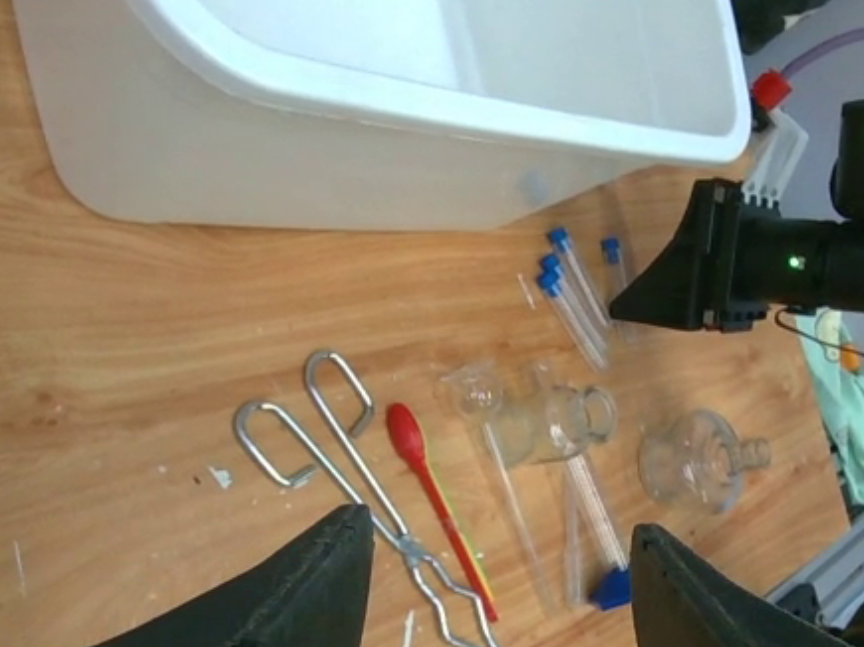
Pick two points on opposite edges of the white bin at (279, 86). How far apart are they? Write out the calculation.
Real size ~ 34.5 cm
Edges: (34, 88), (743, 88)
Size in pixels = 743 - 34 = 709 px
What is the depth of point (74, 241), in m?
0.35
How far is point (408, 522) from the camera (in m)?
0.45
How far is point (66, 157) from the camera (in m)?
0.33
